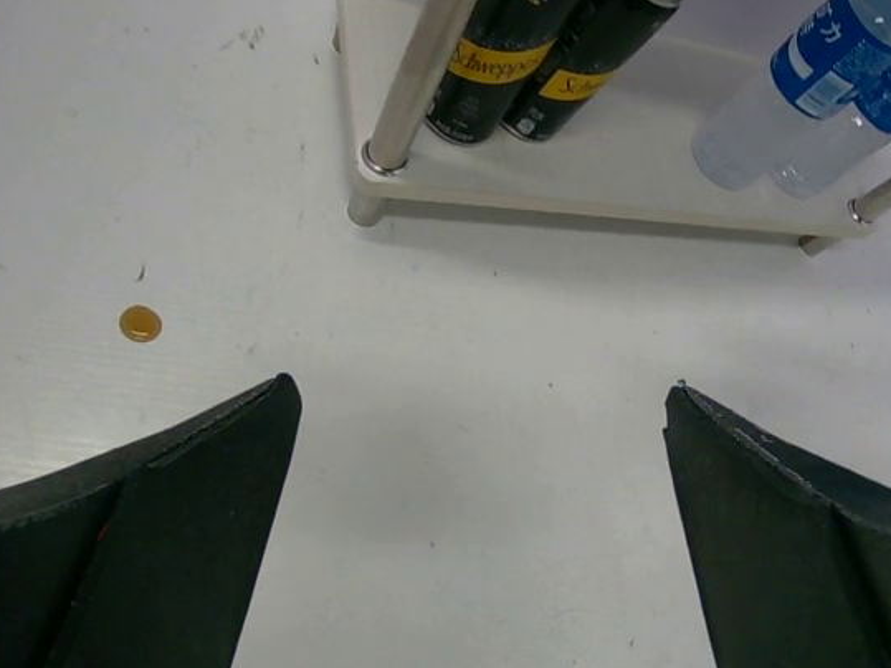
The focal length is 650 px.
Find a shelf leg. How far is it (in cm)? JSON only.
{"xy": [402, 104], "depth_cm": 36.2}
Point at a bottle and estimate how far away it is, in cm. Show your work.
Location: (865, 25)
Edge pixels: (797, 32), (855, 91)
Size in pixels = sqrt((855 - 797)**2 + (91 - 32)**2) = 83 px
Actual size ~ 5.7 cm
Distance = focal length * actual size / size in pixels = 650 * 5.7 / 83 = 44.6 cm
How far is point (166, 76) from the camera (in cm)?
44.8
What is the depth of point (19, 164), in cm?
38.7
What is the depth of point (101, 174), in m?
0.404
